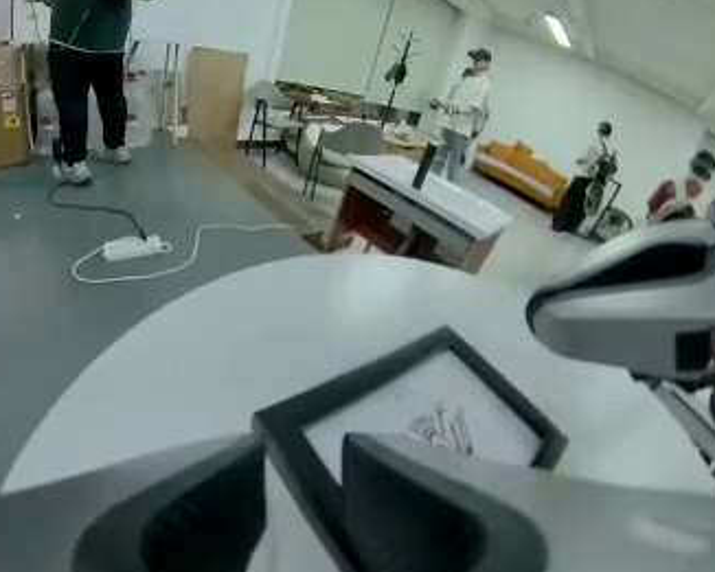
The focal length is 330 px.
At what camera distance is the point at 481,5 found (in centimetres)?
451.3

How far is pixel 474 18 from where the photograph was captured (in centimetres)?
462.9

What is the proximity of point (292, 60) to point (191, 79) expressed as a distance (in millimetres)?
1313

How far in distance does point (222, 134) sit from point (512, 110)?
504.1cm

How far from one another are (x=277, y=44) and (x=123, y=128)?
2027 mm

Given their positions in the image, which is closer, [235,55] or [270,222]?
[270,222]

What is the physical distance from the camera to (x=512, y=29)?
4.695 metres

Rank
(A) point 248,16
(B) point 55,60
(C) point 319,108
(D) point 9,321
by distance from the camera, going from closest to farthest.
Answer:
(D) point 9,321 → (B) point 55,60 → (A) point 248,16 → (C) point 319,108

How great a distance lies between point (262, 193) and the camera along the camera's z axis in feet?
6.861

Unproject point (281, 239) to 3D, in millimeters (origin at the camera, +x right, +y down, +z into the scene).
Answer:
(-353, -218, 1514)

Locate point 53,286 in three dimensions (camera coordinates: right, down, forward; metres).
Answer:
(-1.052, 0.010, 0.863)

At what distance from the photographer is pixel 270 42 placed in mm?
2740

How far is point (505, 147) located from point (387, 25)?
3009 mm

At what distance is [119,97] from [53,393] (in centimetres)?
167.9

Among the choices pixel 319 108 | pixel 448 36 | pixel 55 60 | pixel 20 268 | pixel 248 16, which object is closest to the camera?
pixel 20 268

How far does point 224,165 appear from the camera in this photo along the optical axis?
89.09 inches

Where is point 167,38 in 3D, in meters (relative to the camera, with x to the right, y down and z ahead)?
(-1.488, -2.061, 2.016)

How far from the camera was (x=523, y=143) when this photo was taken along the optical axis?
5.439 meters

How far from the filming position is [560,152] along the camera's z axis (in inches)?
202.14

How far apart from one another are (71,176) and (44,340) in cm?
116.6

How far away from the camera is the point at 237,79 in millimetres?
2698

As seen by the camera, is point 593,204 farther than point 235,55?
Yes

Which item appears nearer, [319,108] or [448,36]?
[319,108]
